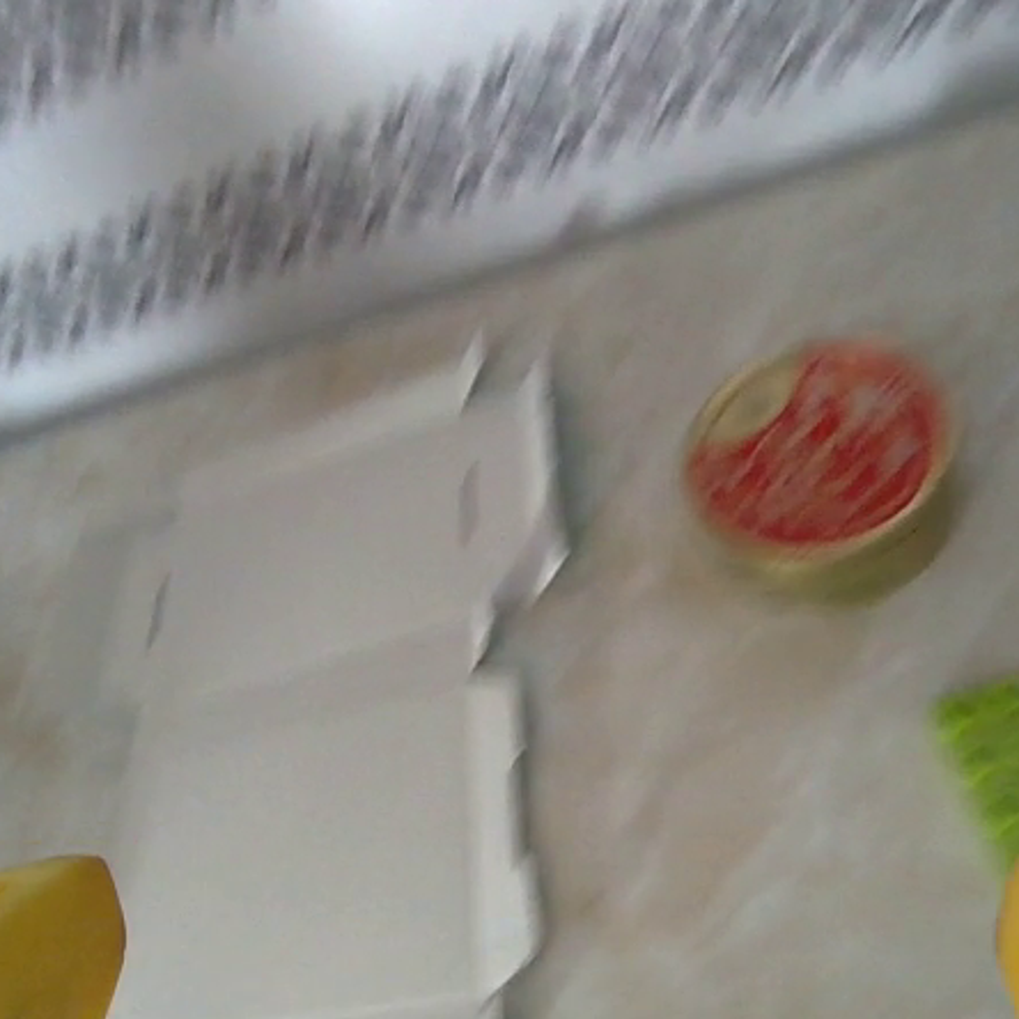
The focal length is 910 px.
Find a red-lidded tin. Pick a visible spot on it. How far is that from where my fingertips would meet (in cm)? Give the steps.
Where the fingertips would meet: pixel (561, 901), depth: about 9.3 cm
Red-lidded tin: pixel (818, 457), depth: about 32.4 cm
Forward = object depth - fingertip depth = 32.4 - 9.3 = 23.1 cm
Right of the fingertips: about 9.3 cm
Down from the fingertips: about -7.2 cm
Straight-line distance = sqrt(forward^2 + right^2 + down^2) = sqrt(23.1^2 + 9.3^2 + (-7.2)^2) = 25.9 cm
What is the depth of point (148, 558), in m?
0.524
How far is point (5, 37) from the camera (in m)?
0.441
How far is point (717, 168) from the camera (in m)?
0.478
